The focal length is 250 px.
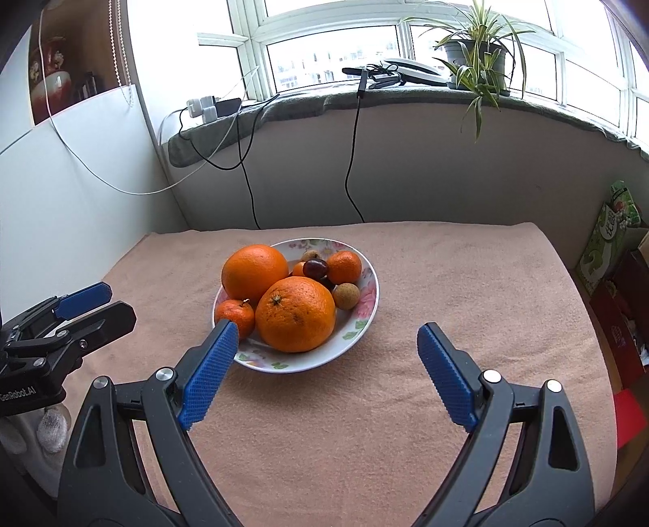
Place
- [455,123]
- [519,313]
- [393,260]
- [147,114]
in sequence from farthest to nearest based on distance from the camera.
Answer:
[147,114] > [455,123] > [393,260] > [519,313]

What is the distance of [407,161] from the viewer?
43.2cm

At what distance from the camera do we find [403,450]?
0.453ft

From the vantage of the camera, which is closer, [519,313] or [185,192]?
[519,313]

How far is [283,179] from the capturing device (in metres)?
0.502

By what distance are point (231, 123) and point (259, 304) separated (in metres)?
0.420

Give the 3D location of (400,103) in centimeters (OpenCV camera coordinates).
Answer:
(13.2, -27.0, 36.9)

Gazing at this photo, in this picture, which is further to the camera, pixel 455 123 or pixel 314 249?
pixel 455 123

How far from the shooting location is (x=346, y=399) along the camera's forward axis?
183 mm

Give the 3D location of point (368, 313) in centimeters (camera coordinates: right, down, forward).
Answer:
(3.8, 5.2, 21.6)

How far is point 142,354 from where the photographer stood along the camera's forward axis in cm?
24.2

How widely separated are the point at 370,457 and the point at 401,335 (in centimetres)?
11.9

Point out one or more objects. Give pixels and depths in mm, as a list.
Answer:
- dark plum (315, 268): 238 mm
- floral white bowl (353, 337): 202 mm

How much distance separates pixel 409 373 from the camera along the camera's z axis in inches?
7.55

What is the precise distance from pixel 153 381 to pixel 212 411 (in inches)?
6.58

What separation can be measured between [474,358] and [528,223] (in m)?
0.278

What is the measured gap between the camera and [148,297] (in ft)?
1.091

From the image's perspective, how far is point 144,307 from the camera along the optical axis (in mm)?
317
